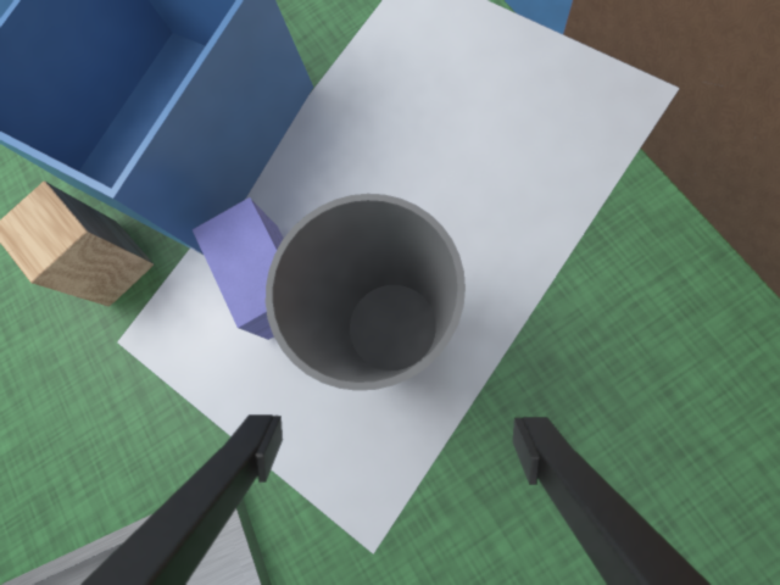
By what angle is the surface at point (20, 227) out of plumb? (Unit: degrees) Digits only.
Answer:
90
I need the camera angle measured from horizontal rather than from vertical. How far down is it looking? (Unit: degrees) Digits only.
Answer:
74
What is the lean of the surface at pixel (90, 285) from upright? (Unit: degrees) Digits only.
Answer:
0
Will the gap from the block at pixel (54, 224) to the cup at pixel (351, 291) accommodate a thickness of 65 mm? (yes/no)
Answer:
yes
